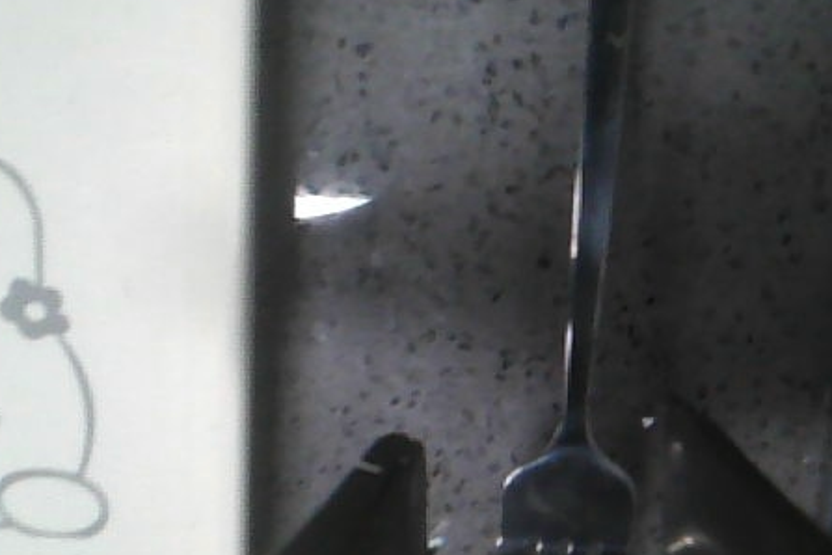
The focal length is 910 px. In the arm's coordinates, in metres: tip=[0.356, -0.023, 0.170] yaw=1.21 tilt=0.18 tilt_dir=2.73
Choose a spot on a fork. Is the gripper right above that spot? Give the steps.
Fork: pixel (568, 500)
Going straight down, the gripper lands at: (548, 364)
Gap right in the image ≈ 0.003 m
Gap up in the image ≈ -0.025 m
Image right, in the arm's axes = (cos(yaw), sin(yaw)) = (cos(1.21), sin(1.21)) = (0.353, 0.936)
Image up, in the arm's axes = (-sin(yaw), cos(yaw)) = (-0.936, 0.353)
Move = gap right · image right + gap up · image up = 0.003 · (0.353, 0.936) + (-0.025) · (-0.936, 0.353) = (0.024, -0.006) m
New position = tip + move = (0.356, -0.023) + (0.024, -0.006) = (0.380, -0.029) m
Distance to move = √(0.024² + (-0.006)²) = 0.025 m
Lined up (within 0.02 m)? 0.025 ≥ 0.02, so no
